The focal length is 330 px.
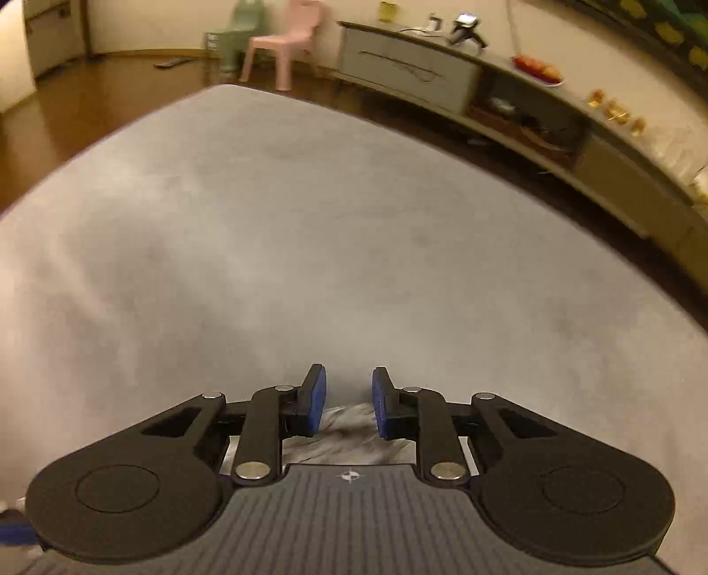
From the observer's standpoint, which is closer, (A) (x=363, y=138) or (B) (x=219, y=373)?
(B) (x=219, y=373)

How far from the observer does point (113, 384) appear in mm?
166

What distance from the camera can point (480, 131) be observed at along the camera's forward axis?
1.15m

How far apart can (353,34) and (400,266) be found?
55.96 inches

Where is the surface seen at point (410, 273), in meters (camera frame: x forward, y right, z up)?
(0.247, 0.043, 0.021)

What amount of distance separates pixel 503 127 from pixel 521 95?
20.3cm

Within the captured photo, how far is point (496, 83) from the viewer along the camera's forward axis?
110.8 cm

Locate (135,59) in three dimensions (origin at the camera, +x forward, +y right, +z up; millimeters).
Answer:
(2089, -2200, 2430)

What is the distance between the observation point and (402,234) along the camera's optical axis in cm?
27.0

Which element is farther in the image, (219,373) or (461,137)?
(461,137)

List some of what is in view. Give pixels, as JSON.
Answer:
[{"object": "garment", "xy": [349, 435]}]

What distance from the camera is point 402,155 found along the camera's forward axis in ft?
1.14

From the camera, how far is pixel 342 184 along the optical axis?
30.2 centimetres

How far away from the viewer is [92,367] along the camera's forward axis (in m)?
0.17

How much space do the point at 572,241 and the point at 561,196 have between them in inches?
45.58

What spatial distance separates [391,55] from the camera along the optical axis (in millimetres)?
1100

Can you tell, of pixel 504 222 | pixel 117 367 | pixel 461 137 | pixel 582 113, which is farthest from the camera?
pixel 461 137

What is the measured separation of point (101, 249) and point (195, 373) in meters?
0.16
